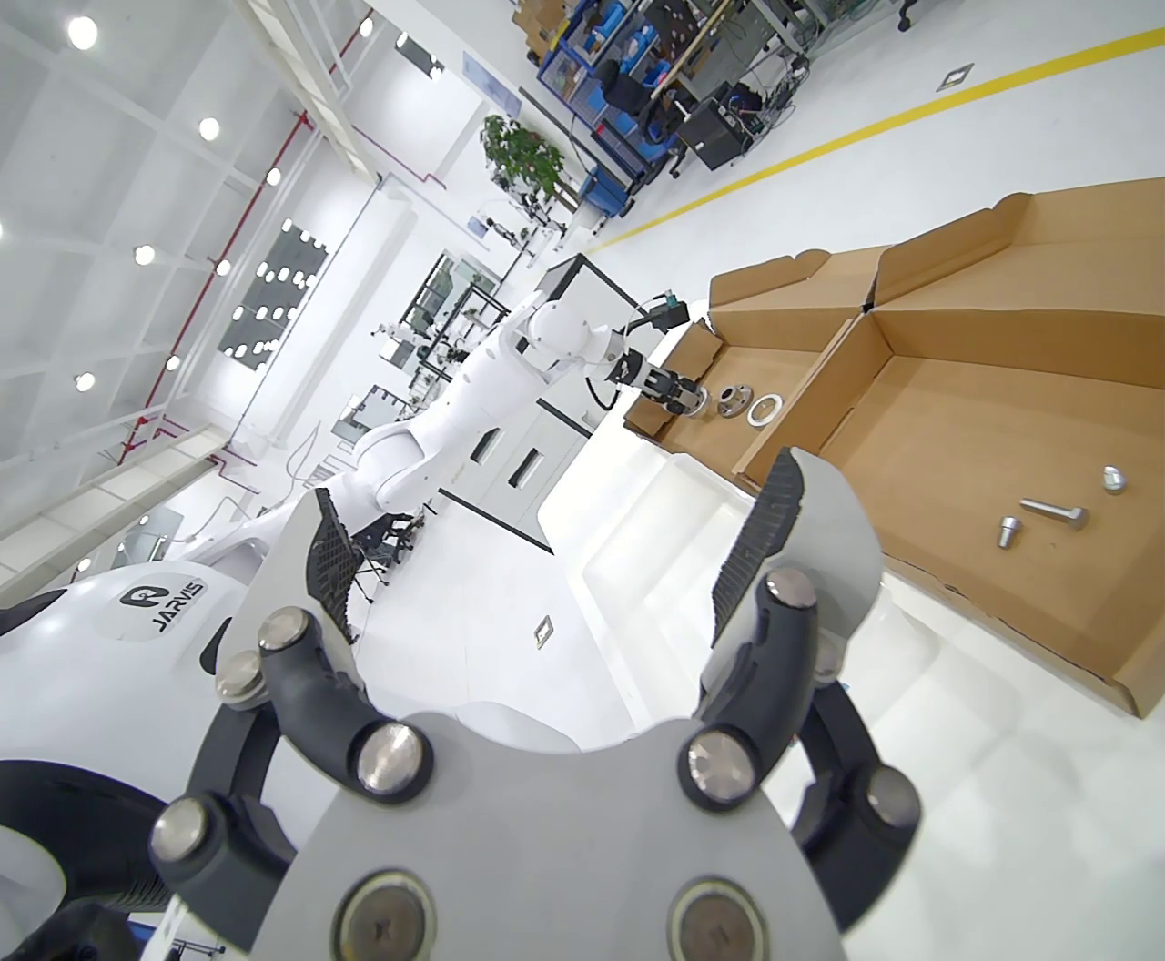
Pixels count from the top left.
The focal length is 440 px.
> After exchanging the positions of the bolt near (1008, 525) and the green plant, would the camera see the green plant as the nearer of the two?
yes
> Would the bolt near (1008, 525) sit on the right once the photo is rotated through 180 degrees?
no
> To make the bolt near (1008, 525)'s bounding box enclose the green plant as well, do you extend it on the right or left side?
left
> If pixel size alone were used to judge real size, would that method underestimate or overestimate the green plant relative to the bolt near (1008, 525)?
underestimate
